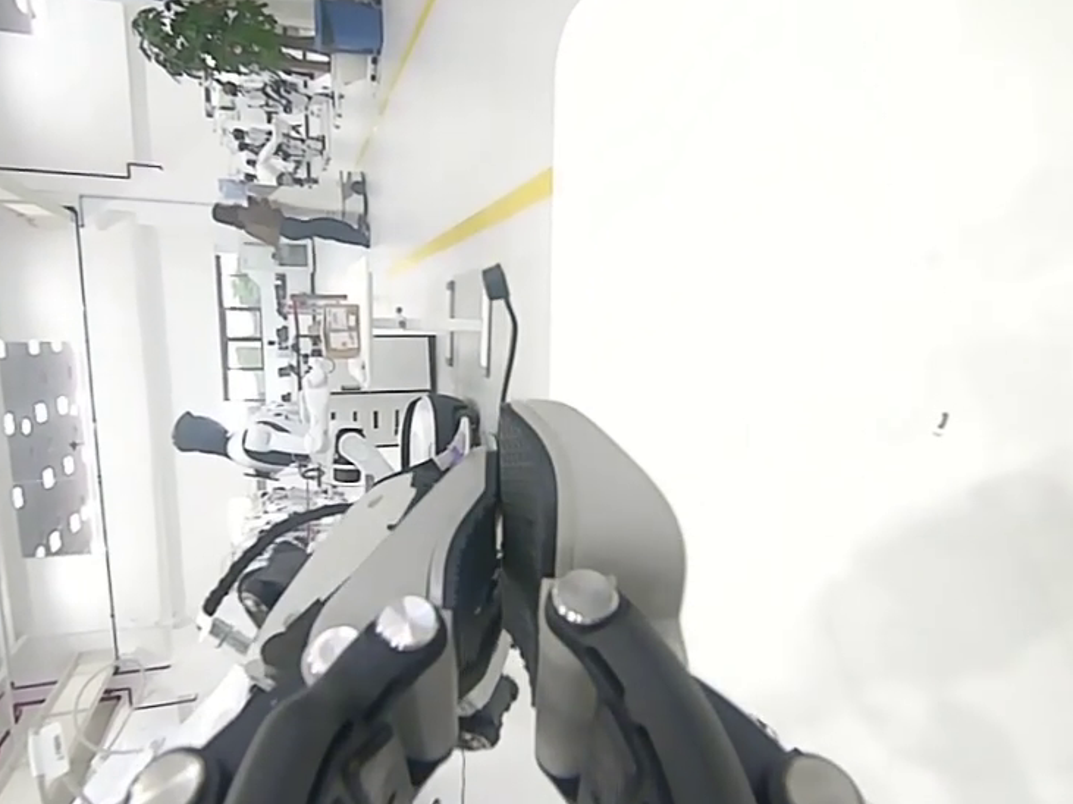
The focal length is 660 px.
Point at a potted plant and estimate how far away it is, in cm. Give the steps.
Location: (197, 38)
Edges: (139, 41), (290, 35)
Span in pixels = √((290 − 139)² + (41 − 35)²) = 151 px
Actual span ≈ 107.5 cm
Depth = focal length × actual span / span in pixels = 660 × 107.5 / 151 = 469.9 cm
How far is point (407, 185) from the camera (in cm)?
450.3
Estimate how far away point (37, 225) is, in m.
6.540
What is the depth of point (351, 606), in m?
0.092
